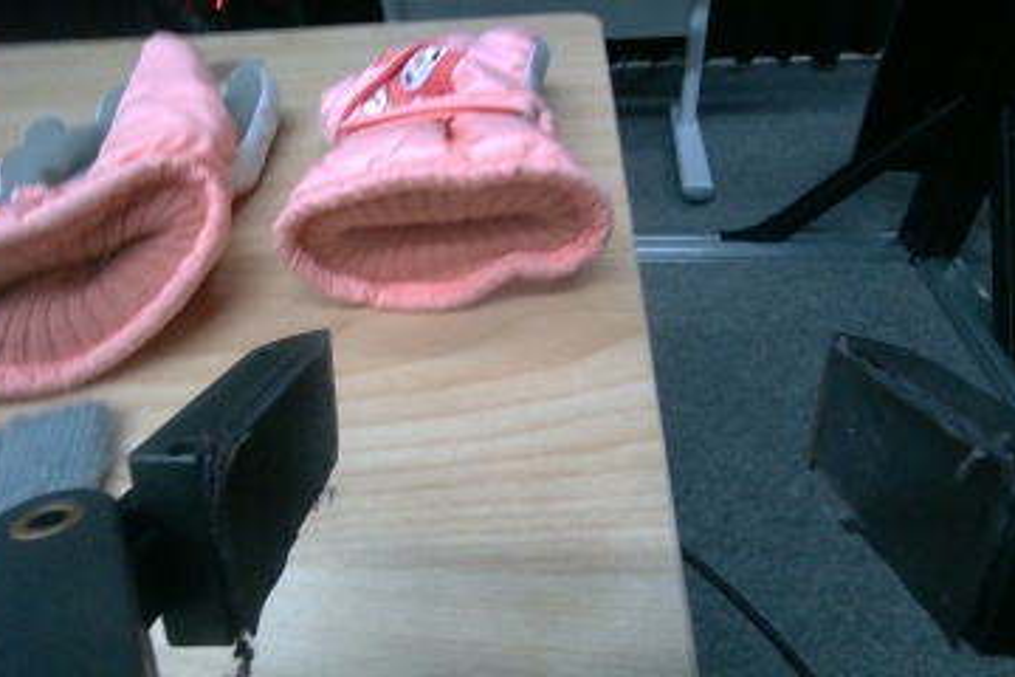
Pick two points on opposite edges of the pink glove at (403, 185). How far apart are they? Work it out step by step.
Actual size ~ 8.4 cm
Endpoints: (276, 223), (557, 139)
Apparent size = sqrt((557 - 276)**2 + (223 - 139)**2) = 293 px
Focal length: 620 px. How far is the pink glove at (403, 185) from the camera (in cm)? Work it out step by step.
Distance from the camera = focal length * actual size / apparent size = 620 * 8.4 / 293 = 17.8 cm
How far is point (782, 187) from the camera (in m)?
1.39
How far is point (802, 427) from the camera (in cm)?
89.7
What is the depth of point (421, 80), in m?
0.24
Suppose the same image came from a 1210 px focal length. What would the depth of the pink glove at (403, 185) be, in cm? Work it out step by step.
Distance from the camera = focal length * actual size / apparent size = 1210 * 8.4 / 293 = 34.7 cm
